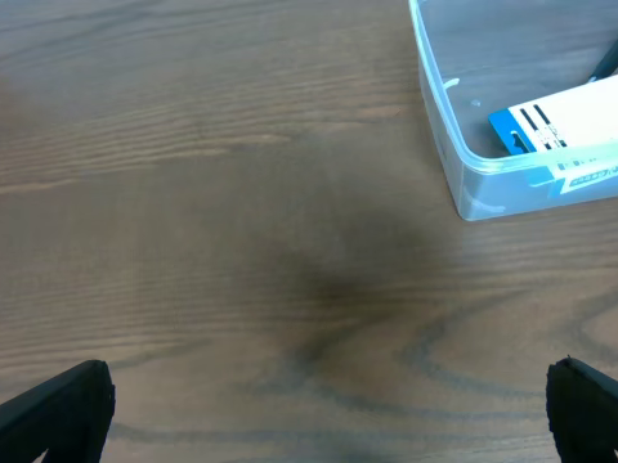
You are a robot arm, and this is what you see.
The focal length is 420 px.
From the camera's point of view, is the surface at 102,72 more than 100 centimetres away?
no
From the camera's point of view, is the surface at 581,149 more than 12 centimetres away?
yes
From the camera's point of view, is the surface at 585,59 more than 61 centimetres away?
no
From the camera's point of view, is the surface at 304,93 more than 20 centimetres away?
yes
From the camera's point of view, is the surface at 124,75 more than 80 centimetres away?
no
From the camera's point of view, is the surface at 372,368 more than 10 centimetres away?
yes
